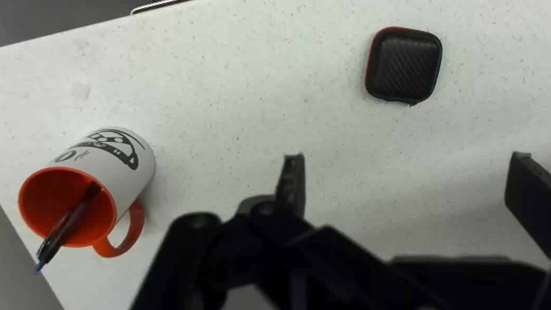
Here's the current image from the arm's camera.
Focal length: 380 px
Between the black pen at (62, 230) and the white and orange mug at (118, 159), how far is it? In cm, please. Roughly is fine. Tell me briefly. I get 8cm.
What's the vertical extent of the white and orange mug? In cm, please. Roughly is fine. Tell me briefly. I'd say 10cm.
